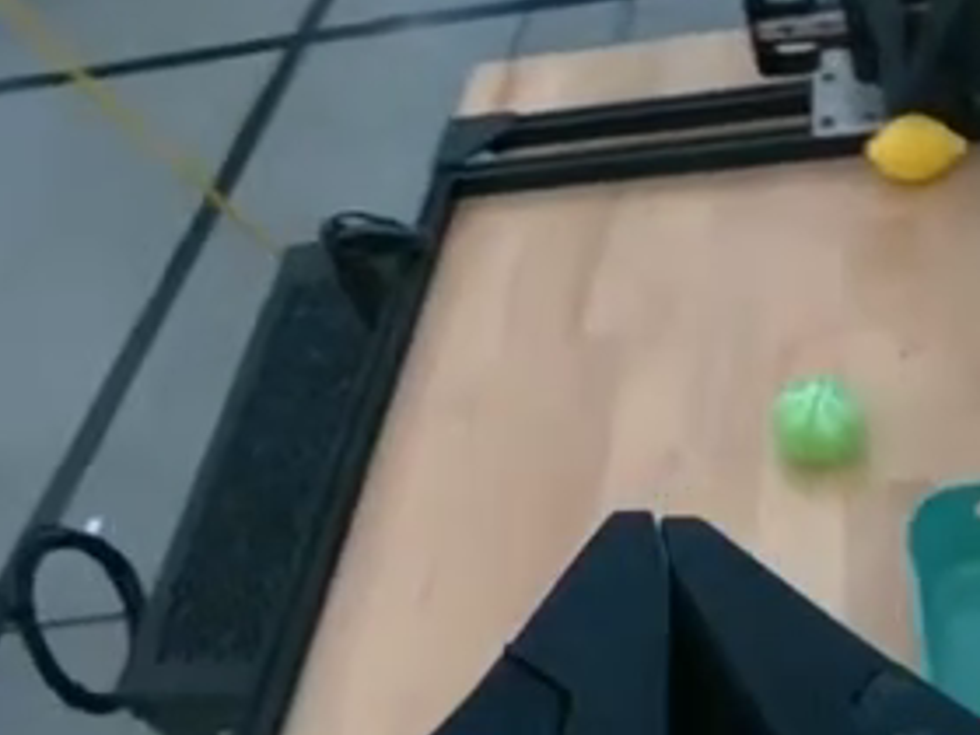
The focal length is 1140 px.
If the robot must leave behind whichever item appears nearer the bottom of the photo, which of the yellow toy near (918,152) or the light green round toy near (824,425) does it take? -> The yellow toy
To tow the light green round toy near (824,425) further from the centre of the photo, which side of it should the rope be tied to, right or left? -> Right
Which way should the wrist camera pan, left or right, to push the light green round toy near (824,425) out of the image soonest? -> Left
